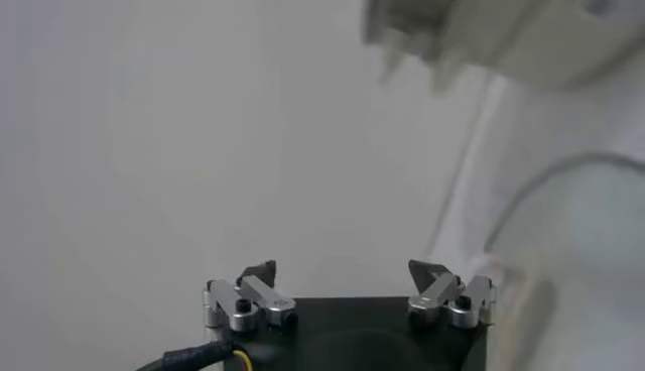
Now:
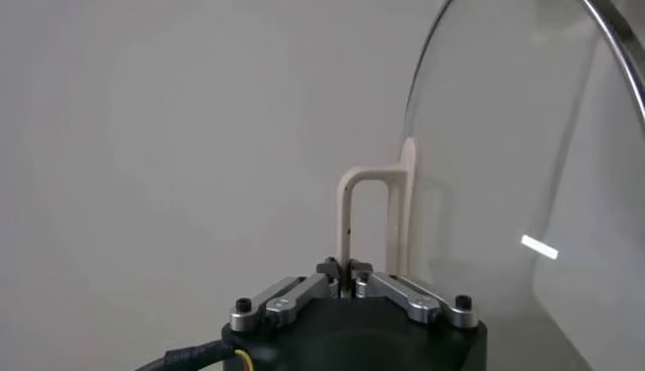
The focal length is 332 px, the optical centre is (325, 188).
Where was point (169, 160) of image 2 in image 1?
[137, 133]
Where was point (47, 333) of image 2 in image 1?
out of view
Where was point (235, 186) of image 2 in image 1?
[186, 166]
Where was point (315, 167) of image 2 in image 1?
[255, 165]
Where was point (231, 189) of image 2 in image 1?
[182, 168]
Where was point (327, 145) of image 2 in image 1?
[268, 149]
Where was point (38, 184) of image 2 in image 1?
[17, 128]
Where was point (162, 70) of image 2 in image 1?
[151, 59]
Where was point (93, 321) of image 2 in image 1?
[25, 264]
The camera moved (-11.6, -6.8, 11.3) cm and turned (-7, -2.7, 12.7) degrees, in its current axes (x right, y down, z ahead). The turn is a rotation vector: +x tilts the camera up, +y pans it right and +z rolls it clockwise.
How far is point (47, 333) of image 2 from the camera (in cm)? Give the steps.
Match in image 1: out of view, so can't triangulate
Estimated depth ≈ 79.1 cm
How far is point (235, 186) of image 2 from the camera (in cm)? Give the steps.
Match in image 1: (186, 166)
Lens distortion: small
Corrected for the turn = (186, 166) rotated by (7, 2.7, -12.7) degrees = (197, 155)
Disparity in x = 197 - 235 = -38 px
Pixels from centre = 197 - 325 = -128 px
Depth = (focal length * move right - pixels from centre * move ahead) / disparity = (332 * (-11.6) - (-128) * 11.3) / (-38) = (-3851.2 - (-1446.4)) / (-38) = -2404.8 / (-38) = 63.3 cm
